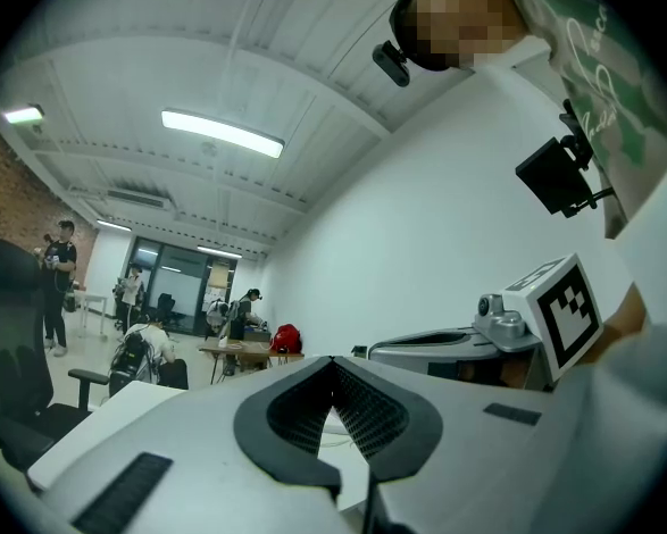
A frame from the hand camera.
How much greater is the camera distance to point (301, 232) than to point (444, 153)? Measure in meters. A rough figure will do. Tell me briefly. Roughly 1.9 m.
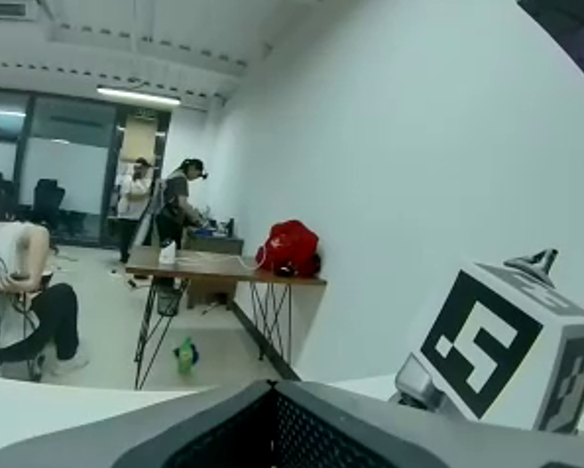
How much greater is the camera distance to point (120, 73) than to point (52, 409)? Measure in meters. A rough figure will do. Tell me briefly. Roughly 3.4 m.
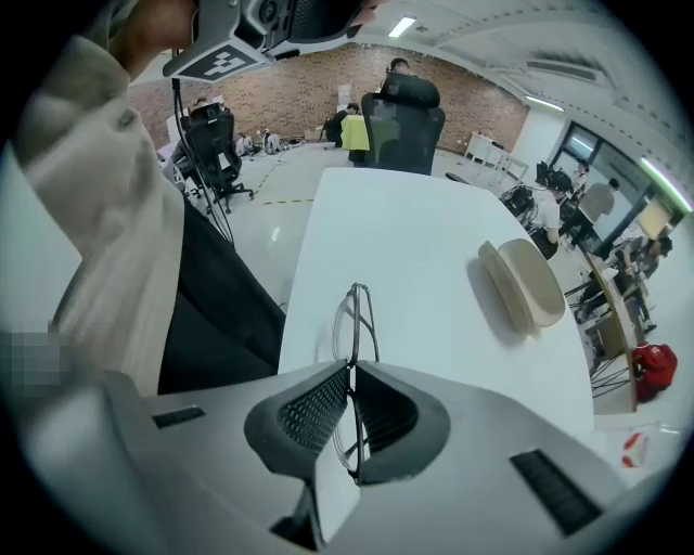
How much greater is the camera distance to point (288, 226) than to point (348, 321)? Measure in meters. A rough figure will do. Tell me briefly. Roughly 1.3 m.
